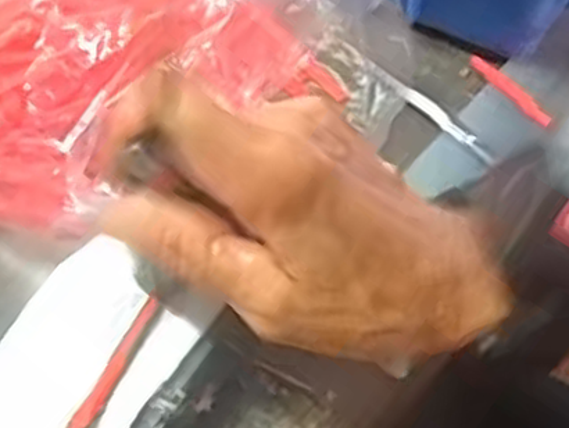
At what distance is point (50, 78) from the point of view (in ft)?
1.213

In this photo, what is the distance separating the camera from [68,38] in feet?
1.211

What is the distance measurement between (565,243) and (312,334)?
0.228ft

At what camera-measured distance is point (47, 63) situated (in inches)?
14.54

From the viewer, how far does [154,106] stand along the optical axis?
24.3cm

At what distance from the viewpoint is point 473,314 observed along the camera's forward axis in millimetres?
269

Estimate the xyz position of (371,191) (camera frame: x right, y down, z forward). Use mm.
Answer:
(24, -6, 266)

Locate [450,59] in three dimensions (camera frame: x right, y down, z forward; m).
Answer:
(0.077, -0.072, 0.450)

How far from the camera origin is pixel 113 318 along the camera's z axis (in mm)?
313

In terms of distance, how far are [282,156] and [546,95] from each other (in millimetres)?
226

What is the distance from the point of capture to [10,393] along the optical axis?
0.302 meters

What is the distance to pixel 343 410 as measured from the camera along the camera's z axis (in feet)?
1.134

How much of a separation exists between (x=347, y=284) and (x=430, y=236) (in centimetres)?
3.1

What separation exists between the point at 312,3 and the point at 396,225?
155mm

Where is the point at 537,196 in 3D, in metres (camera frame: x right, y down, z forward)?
(0.061, -0.004, 0.234)

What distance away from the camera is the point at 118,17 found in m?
0.373

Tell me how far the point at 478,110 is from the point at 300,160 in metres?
0.194
